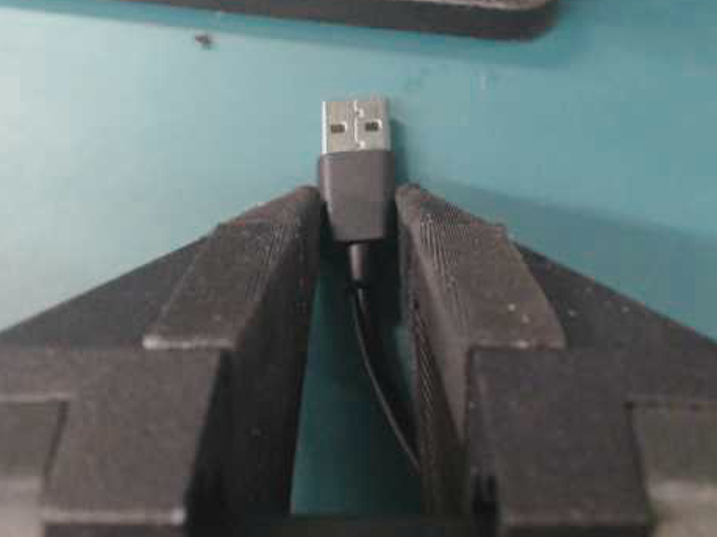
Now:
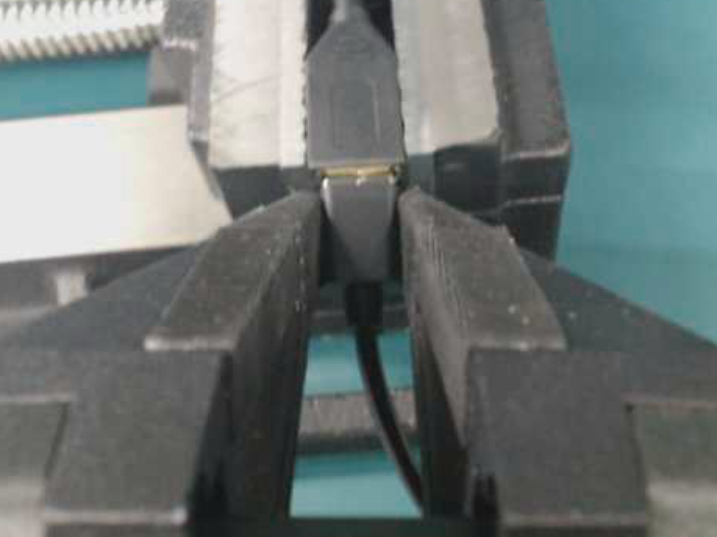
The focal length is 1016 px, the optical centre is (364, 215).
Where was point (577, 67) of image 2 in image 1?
out of view
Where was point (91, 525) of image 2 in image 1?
on the gripper
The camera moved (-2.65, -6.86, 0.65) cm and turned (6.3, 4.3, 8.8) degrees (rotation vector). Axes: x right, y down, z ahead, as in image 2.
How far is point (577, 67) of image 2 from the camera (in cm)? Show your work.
Same point in image 1: out of view, so can't triangulate
Depth by eye ≈ 26.5 cm
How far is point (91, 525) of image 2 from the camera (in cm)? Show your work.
Same point in image 1: it moves with the camera, so can't triangulate
Depth by eye ≈ 6.7 cm
